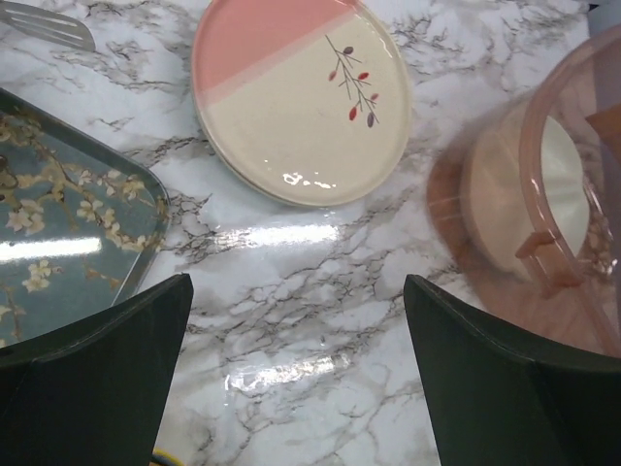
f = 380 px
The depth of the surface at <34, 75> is 11.5 in.
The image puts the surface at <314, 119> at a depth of 13.3 in.
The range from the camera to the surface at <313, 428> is 14.5 in.
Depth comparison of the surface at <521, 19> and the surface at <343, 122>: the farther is the surface at <521, 19>.
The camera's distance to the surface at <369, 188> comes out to 13.9 in.
